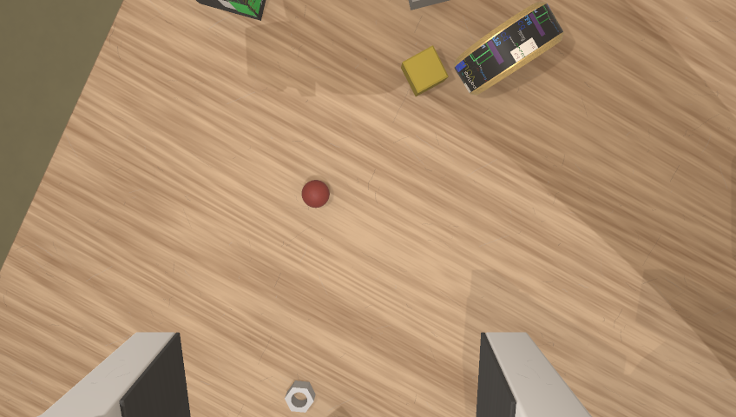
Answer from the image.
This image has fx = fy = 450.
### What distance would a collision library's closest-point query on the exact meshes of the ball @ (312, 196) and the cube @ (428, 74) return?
approximately 11.7 cm

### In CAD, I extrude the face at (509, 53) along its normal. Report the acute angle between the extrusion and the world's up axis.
approximately 18 deg

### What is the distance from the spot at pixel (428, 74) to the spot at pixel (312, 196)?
approximately 14.9 cm

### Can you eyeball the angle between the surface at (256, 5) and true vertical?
approximately 0 deg

